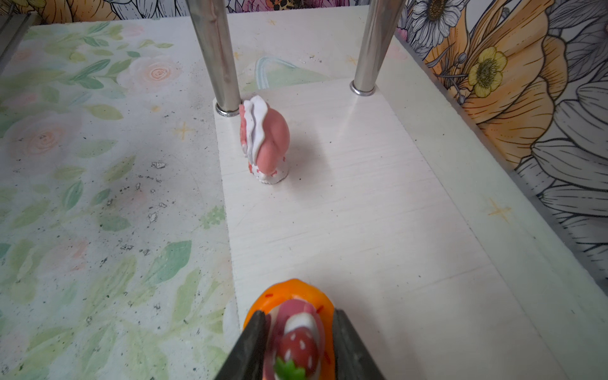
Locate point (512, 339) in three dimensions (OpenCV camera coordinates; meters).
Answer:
(0.147, 0.088, 0.145)

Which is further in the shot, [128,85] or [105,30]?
[105,30]

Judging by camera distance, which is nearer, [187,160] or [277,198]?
[277,198]

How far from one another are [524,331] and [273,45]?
49.6 cm

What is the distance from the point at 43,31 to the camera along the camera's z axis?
39.4cm

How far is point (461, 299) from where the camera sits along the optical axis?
15.5cm

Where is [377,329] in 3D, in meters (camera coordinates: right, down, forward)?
(0.054, 0.081, 0.144)

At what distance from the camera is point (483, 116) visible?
1.164ft

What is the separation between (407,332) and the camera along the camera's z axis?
143mm

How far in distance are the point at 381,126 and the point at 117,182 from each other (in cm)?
31.6

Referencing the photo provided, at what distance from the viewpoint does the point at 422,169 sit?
208 mm

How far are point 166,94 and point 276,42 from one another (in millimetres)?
228

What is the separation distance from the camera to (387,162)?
21.0 cm

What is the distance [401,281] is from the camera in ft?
0.520

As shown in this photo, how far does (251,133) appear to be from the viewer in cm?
14.4

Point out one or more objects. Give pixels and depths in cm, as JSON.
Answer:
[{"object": "white-rimmed toy", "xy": [266, 137], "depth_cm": 14.5}, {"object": "orange-rimmed toy", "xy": [296, 296], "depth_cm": 11.0}]

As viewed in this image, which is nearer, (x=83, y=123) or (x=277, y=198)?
(x=277, y=198)

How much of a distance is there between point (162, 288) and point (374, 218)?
0.210 meters
